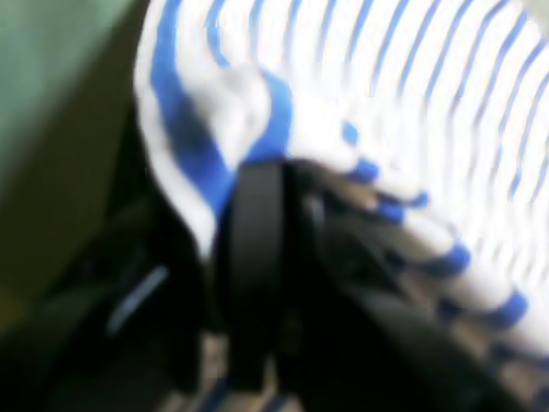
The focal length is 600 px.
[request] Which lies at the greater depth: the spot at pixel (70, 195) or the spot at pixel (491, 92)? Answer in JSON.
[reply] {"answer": "spot at pixel (491, 92)"}
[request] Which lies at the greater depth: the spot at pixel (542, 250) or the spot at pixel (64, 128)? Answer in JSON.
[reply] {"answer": "spot at pixel (542, 250)"}
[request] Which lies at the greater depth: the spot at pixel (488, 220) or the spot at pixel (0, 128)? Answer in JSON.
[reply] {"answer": "spot at pixel (488, 220)"}
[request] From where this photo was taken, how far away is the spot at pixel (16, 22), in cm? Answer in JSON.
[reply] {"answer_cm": 21.0}
